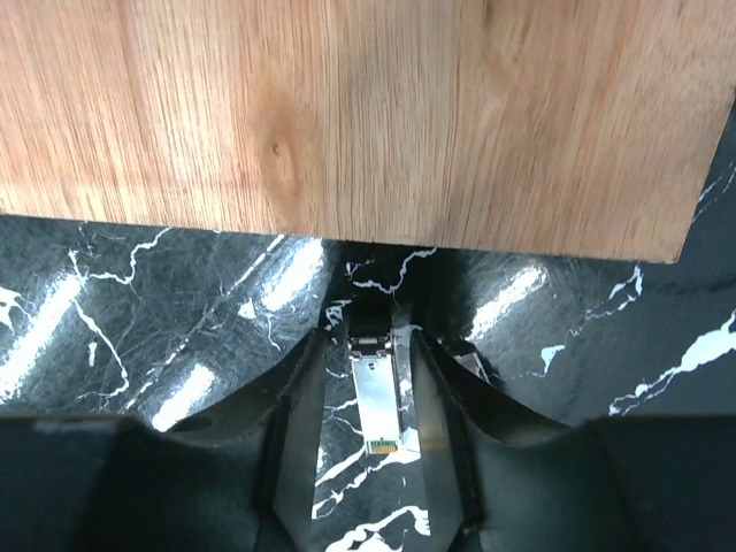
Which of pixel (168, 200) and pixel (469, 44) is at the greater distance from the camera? Pixel (168, 200)
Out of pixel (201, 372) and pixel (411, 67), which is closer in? Pixel (411, 67)
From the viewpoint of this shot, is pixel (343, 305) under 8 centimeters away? No
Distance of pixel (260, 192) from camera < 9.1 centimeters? No
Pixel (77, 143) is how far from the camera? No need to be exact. 12 centimeters
